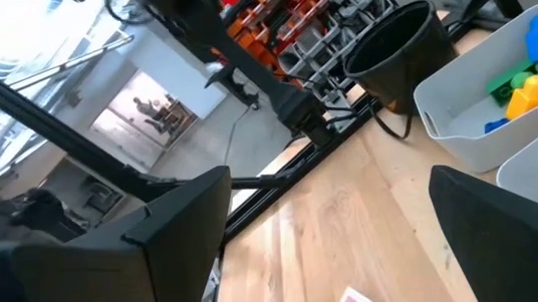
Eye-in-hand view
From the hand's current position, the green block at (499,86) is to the right.
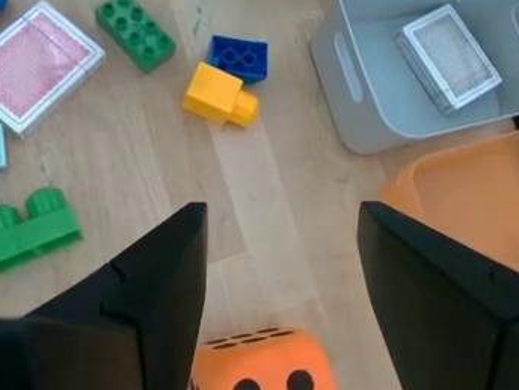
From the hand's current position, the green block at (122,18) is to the left.
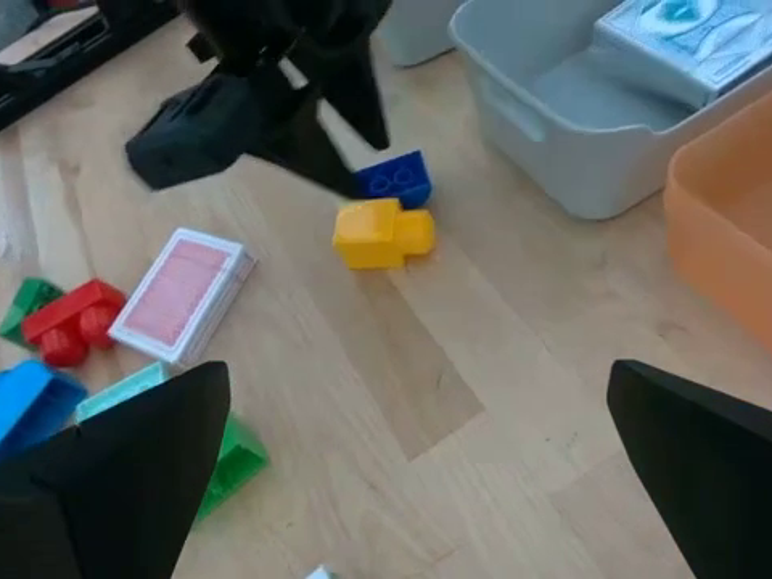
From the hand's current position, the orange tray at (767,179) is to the right.
